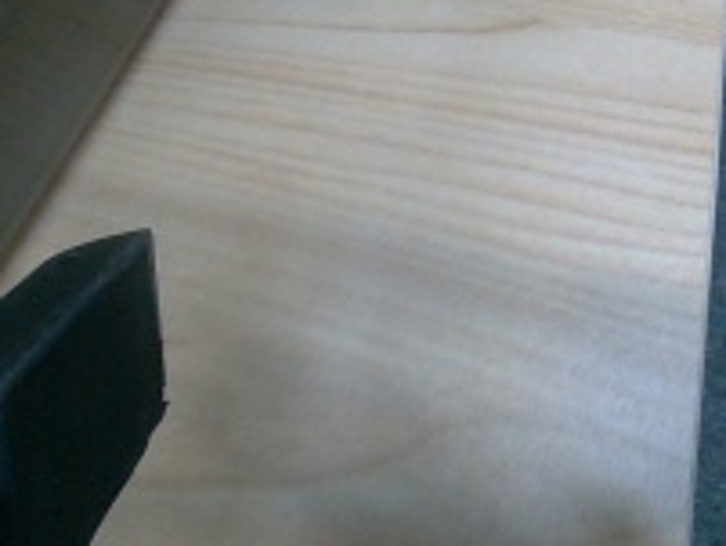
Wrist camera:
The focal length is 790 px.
The spot at <323, 287> sits one hundred forty-four millimetres from the camera.
As far as I can tell, the spot at <619, 164> is one hundred fifty-five millimetres from the camera.
The z-distance from the camera to the spot at <52, 479> is sixty-nine millimetres.
